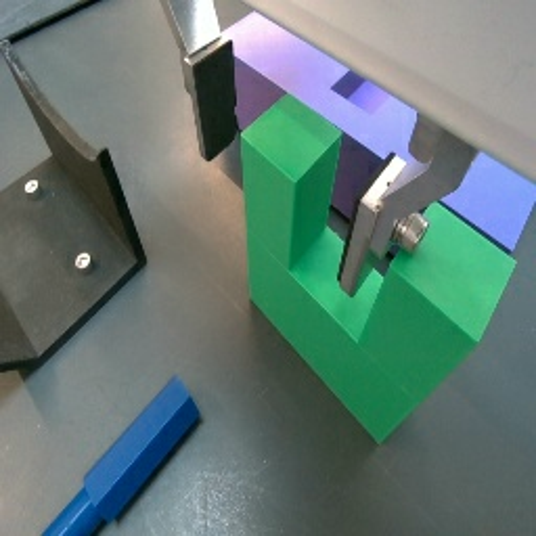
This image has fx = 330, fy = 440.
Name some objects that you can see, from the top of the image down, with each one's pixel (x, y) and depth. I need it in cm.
purple block: [495, 199], 18.0 cm
black bracket: [70, 241], 22.6 cm
green U-shaped block: [384, 348], 13.1 cm
blue plastic tool: [160, 428], 16.0 cm

